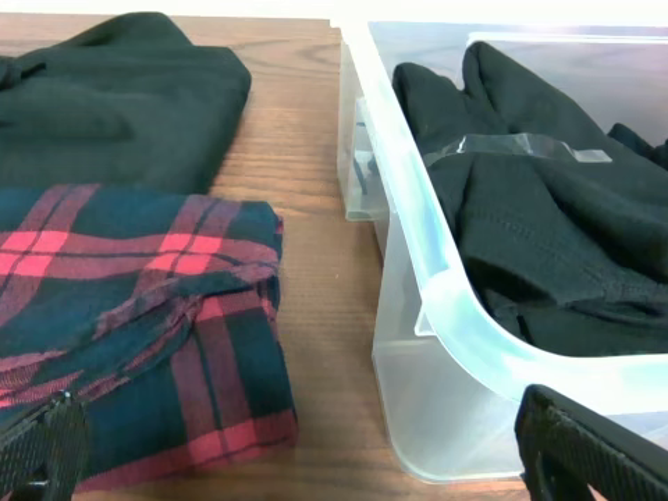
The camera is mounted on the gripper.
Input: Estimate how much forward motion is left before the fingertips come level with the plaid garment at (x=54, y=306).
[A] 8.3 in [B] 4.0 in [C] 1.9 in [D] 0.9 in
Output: B
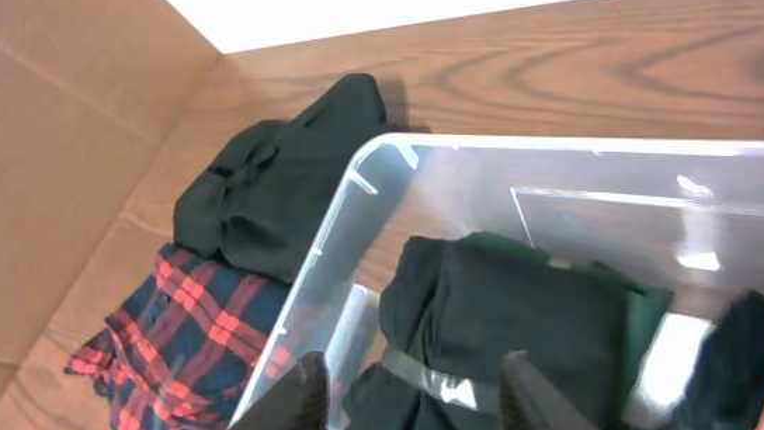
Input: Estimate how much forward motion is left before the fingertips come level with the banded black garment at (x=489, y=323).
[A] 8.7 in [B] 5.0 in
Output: B
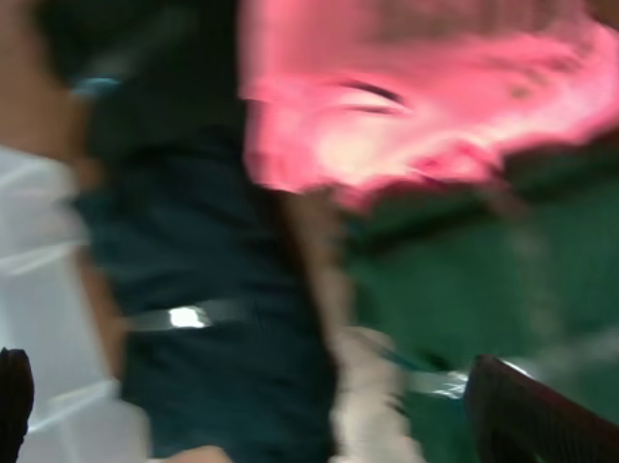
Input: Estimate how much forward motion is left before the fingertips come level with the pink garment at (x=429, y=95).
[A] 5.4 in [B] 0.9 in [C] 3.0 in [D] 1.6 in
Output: A
